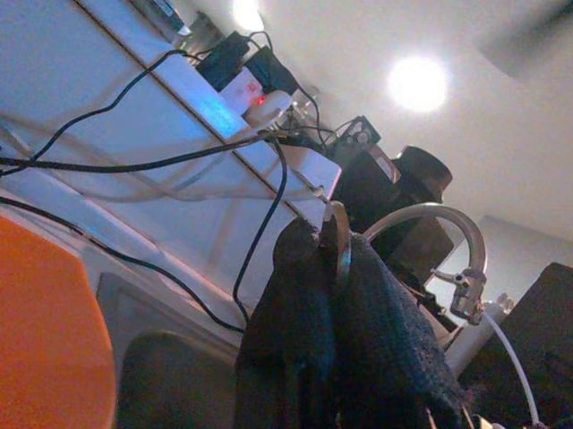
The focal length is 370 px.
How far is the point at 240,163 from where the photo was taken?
491 millimetres

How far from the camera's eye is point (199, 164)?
468 mm

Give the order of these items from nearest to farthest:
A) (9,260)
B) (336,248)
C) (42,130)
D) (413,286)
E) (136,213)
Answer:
(336,248) → (9,260) → (42,130) → (136,213) → (413,286)

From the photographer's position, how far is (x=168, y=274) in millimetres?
500

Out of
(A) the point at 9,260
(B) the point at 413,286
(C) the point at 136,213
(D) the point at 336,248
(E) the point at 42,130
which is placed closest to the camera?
(D) the point at 336,248

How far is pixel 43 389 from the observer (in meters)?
0.176

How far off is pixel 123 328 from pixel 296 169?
289mm

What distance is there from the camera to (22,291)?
0.688ft

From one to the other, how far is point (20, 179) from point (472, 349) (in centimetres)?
67.7

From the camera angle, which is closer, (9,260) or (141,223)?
(9,260)

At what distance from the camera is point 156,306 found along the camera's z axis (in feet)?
1.428

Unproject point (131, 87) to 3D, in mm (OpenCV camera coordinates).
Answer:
(-177, -150, 400)

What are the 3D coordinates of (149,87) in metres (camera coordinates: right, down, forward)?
(-0.161, -0.155, 0.414)

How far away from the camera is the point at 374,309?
0.064m

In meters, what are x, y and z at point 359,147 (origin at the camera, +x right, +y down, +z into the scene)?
(0.147, -0.152, 0.747)

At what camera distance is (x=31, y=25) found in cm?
35.6

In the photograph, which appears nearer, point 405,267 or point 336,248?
point 336,248

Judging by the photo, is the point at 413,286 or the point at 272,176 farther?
the point at 413,286

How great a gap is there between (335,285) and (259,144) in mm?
427

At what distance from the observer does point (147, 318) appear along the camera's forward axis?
406 mm

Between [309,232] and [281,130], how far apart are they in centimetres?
47.2

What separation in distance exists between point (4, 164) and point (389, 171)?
0.645 metres

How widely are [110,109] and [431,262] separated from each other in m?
0.644
